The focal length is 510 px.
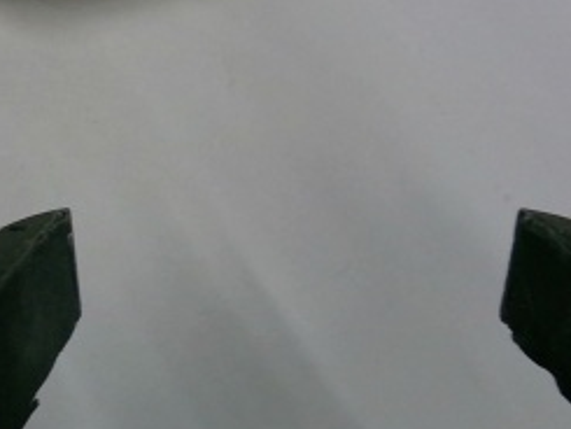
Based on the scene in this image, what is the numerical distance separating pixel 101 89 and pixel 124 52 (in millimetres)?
18

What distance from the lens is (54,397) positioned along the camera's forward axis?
12.4 cm

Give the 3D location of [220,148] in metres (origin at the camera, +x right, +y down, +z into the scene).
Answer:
(-0.022, -0.022, 0.169)

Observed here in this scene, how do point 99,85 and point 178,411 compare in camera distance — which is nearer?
point 178,411

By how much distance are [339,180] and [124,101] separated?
7.9 centimetres

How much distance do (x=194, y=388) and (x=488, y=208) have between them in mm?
132

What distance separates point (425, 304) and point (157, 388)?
3.62 inches

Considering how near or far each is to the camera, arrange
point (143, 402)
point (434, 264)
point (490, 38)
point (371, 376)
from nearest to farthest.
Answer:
point (143, 402), point (371, 376), point (434, 264), point (490, 38)

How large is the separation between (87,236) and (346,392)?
88 mm

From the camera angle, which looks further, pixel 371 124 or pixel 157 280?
pixel 371 124

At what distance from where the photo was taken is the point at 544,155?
228 mm

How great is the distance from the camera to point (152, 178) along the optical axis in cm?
15.6

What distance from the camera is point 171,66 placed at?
0.175m

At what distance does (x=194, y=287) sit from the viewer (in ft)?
0.485

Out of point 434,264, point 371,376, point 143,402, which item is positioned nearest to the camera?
point 143,402

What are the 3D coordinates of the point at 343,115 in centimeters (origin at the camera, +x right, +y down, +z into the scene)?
(2.2, -3.8, 19.5)

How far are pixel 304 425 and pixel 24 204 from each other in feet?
0.331

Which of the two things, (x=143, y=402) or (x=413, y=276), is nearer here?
(x=143, y=402)

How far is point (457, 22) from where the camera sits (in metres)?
0.243

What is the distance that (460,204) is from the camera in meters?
0.199

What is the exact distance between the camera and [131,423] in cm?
12.8

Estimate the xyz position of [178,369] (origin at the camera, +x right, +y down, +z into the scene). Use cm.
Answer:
(-2.9, 4.2, 13.7)

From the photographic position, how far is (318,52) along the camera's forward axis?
203 millimetres
